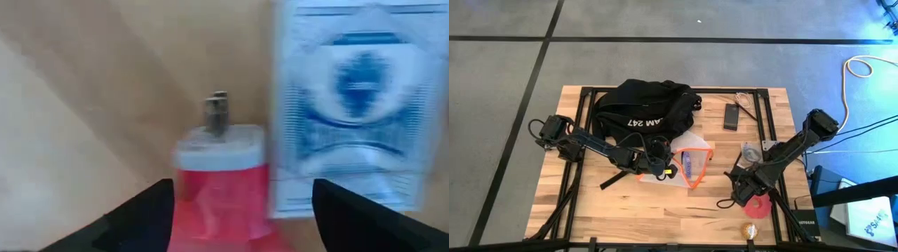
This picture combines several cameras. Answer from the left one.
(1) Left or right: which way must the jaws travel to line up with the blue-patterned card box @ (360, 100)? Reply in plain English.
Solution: To center on the blue-patterned card box @ (360, 100), the arm must translate right.
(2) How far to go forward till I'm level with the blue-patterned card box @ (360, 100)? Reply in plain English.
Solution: For the fingertips to be even with the blue-patterned card box @ (360, 100), the arm must advance 15 mm.
